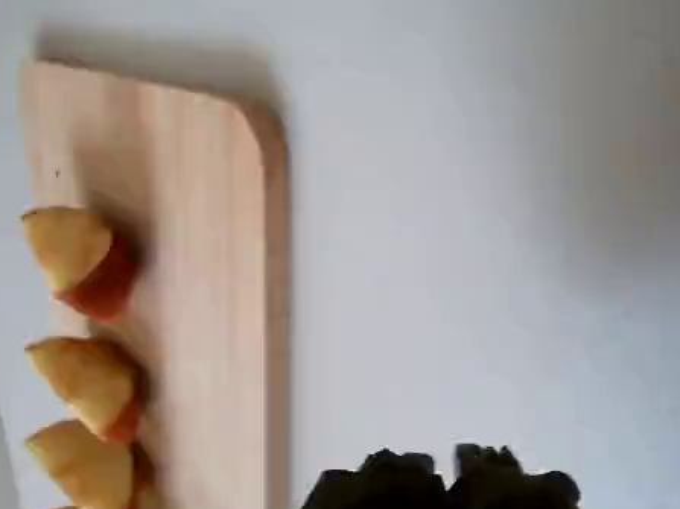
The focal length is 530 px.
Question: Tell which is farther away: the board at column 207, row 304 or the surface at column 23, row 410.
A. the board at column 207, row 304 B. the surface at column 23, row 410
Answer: B

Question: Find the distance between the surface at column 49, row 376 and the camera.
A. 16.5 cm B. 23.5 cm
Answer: A

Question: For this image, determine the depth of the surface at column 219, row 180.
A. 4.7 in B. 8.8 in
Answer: A

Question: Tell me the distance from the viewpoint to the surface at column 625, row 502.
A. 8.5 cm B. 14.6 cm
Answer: A

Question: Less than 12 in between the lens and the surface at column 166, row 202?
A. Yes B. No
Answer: A

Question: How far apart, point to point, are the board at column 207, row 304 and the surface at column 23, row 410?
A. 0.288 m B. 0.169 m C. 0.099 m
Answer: A

